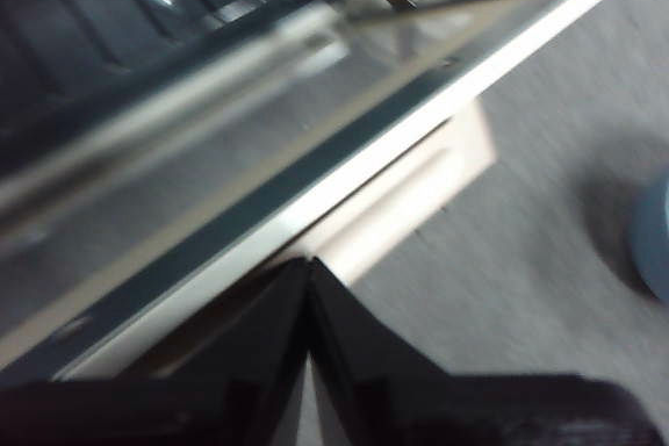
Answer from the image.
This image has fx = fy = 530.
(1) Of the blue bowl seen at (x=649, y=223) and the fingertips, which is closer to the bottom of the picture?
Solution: The fingertips
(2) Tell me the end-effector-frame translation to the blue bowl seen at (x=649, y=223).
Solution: 22.6 centimeters to the right; 8.6 centimeters down; 21.1 centimeters forward
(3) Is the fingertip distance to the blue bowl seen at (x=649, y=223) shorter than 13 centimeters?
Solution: No
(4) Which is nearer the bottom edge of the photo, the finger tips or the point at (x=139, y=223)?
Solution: The finger tips
